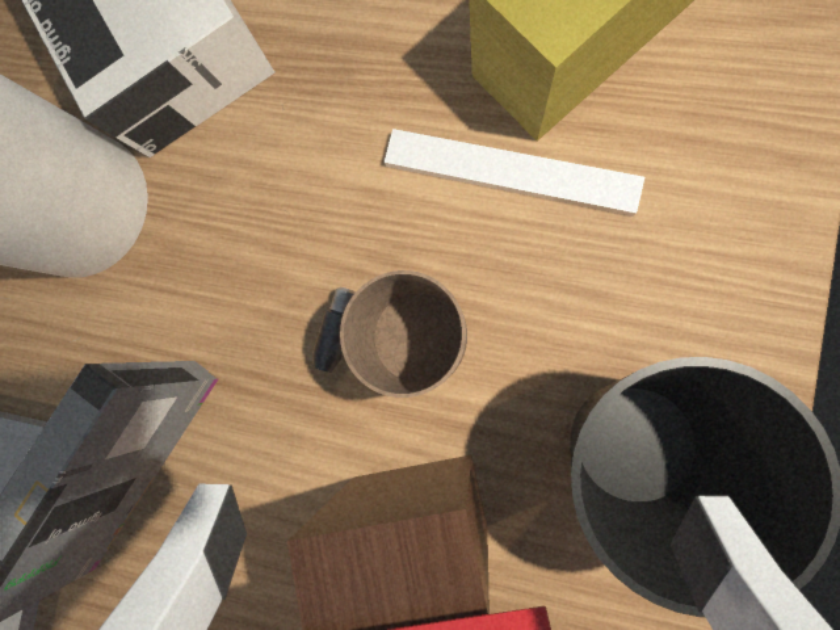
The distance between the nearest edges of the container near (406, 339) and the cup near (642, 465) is 5.1 centimeters.
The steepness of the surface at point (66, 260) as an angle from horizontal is 90°.
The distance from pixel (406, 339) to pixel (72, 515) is 16.7 centimeters.
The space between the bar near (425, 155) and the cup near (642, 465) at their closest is 7.9 centimeters.
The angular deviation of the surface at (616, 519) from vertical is 10°.
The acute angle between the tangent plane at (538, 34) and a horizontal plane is 0°.
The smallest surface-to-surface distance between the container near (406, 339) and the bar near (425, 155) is 5.9 centimeters.
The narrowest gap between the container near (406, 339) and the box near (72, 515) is 8.5 centimeters.
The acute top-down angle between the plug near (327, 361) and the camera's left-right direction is 73°.
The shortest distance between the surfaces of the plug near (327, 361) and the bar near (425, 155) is 6.9 centimeters.
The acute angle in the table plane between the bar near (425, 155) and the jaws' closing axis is 13°.
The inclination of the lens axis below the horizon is 81°.
